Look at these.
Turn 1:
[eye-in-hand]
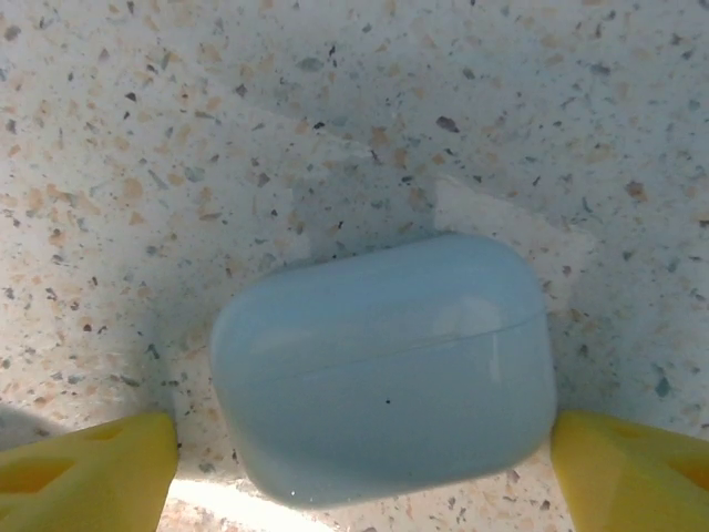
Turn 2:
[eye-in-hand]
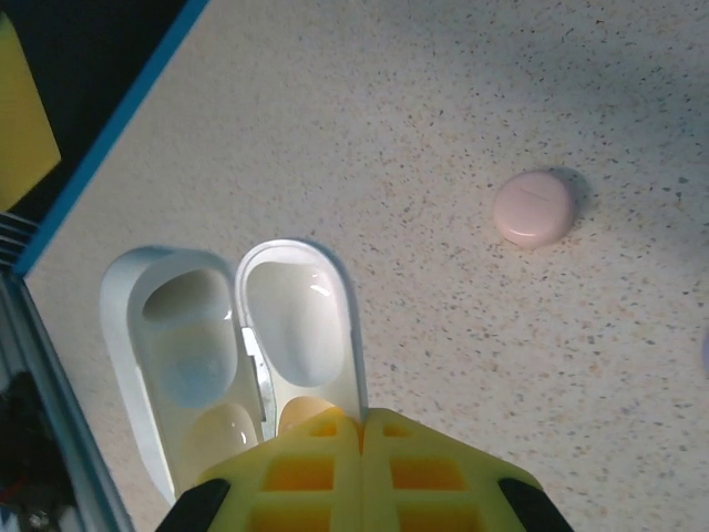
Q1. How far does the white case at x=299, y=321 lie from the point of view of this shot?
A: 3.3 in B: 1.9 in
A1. A: 3.3 in

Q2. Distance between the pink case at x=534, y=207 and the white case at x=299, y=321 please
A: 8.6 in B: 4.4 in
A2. A: 8.6 in

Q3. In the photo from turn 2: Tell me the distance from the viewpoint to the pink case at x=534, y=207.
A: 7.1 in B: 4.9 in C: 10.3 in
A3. C: 10.3 in

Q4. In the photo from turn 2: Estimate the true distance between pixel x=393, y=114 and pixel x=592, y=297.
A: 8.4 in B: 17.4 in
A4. A: 8.4 in

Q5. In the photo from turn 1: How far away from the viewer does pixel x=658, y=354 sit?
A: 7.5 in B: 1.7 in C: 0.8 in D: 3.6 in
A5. D: 3.6 in

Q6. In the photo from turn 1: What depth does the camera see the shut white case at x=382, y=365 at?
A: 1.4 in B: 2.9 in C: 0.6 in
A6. B: 2.9 in

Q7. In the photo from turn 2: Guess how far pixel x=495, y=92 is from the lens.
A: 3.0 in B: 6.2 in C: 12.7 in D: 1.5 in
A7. C: 12.7 in

